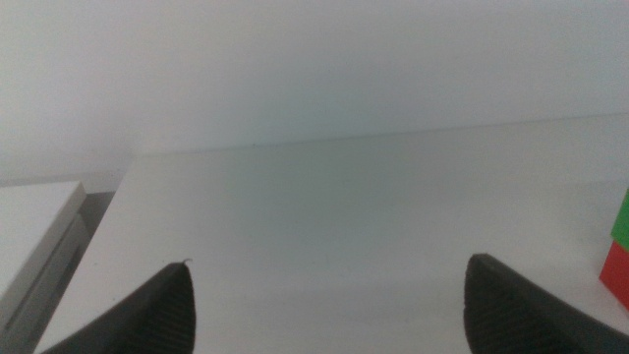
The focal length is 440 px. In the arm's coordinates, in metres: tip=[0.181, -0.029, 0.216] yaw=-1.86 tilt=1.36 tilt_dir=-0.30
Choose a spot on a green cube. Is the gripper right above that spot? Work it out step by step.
Green cube: at (621, 226)
Spot straight below the gripper: below the picture
Offset right in the picture ≈ 0.227 m
Offset up in the picture ≈ 0.176 m
Picture right, in the arm's axes = (cos(yaw), sin(yaw)) = (cos(-1.86), sin(-1.86)) = (-0.285, -0.958)
Picture up, in the arm's axes = (-sin(yaw), cos(yaw)) = (0.958, -0.285)
Move = offset right × picture right + offset up × picture up = 0.227 × (-0.285, -0.958) + 0.176 × (0.958, -0.285) = (0.104, -0.268) m
New position = tip + move = (0.181, -0.029) + (0.104, -0.268) = (0.285, -0.297) m
Distance to move = √(0.104² + (-0.268)²) = 0.287 m
Lined up (within 0.02 m)? 0.287 ≥ 0.02, so no
